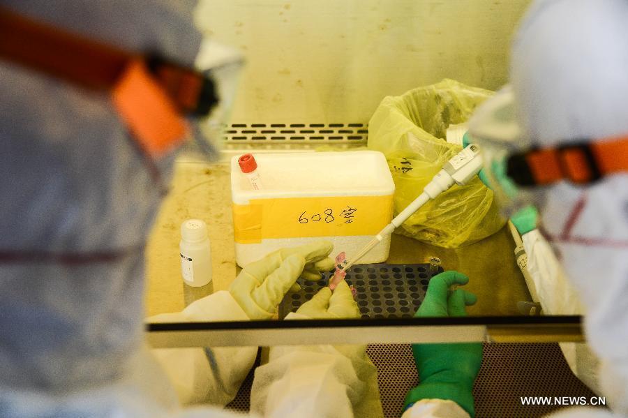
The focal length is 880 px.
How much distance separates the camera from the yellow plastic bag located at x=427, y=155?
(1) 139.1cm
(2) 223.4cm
1
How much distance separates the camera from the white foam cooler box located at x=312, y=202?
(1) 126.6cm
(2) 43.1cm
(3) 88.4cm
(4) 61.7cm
1
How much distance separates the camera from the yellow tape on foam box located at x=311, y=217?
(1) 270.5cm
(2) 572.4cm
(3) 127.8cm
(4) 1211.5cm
3
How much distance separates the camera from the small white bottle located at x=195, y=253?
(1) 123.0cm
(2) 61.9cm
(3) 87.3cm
1
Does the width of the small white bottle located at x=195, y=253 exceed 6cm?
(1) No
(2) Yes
1
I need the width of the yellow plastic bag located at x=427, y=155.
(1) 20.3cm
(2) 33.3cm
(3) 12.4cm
1
